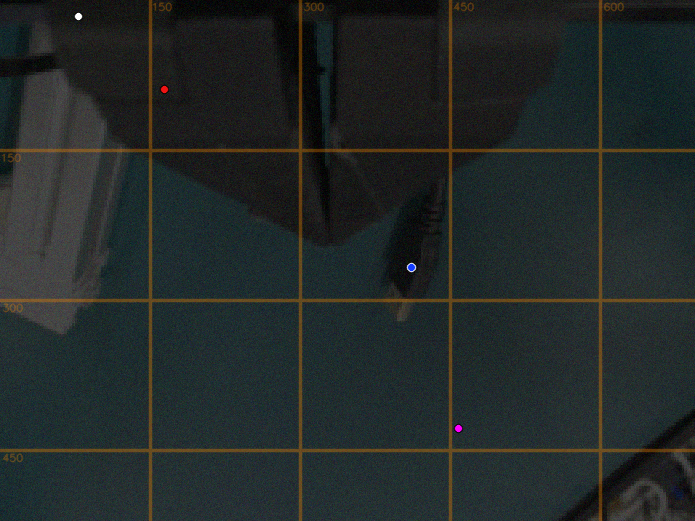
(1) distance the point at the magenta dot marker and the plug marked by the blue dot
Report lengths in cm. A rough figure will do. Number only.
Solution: 10
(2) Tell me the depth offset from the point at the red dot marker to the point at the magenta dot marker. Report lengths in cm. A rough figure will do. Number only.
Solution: 24
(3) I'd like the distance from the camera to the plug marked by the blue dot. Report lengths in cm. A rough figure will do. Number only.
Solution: 24
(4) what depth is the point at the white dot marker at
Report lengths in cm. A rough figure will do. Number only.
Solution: 6
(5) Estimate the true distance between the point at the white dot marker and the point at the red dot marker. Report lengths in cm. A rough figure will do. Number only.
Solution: 1
